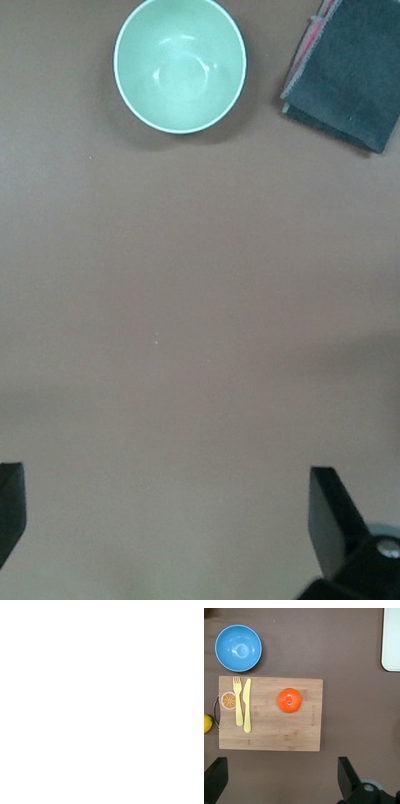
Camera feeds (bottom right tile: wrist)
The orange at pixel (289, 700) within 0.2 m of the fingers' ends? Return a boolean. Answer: false
